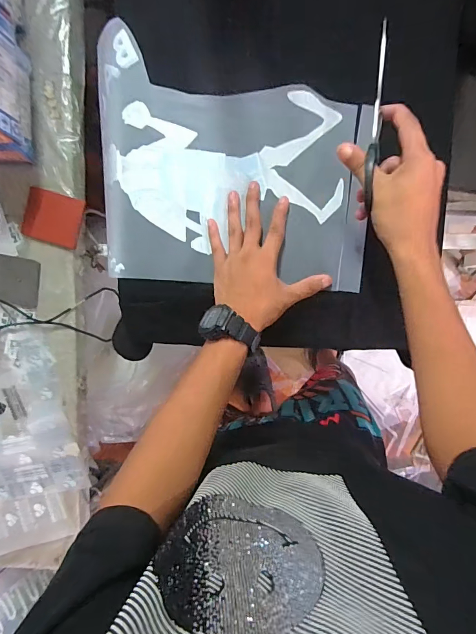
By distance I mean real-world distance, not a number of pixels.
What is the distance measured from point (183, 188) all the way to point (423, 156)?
27.0 cm

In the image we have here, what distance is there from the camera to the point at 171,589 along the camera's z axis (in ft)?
0.79

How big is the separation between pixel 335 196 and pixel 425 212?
129mm

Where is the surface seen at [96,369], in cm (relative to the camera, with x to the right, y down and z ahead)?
(-30.3, 11.6, 81.8)

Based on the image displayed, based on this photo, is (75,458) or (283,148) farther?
(75,458)

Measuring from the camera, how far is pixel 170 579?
24.8 centimetres

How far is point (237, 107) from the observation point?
1.544 feet

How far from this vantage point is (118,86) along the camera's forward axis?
489 millimetres

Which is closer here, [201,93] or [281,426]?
[201,93]

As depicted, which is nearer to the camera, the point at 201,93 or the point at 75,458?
the point at 201,93

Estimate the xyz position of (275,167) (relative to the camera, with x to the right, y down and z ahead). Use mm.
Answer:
(46, -181, 474)

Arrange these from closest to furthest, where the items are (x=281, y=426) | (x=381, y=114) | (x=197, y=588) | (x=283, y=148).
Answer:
1. (x=197, y=588)
2. (x=381, y=114)
3. (x=283, y=148)
4. (x=281, y=426)

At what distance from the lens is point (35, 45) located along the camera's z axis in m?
0.63

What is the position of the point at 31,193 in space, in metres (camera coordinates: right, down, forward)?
(-0.331, -0.195, 0.638)

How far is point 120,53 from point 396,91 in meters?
0.33

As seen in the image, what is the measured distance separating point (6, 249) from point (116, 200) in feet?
0.88

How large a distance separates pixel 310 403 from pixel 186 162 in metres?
0.45

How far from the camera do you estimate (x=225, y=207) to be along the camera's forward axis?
480mm

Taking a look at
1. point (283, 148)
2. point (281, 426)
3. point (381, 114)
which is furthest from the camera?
point (281, 426)

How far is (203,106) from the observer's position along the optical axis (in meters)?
0.47

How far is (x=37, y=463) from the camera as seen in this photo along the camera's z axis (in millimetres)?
653

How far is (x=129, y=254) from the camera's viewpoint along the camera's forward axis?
0.49 metres

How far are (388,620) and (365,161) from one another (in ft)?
1.25
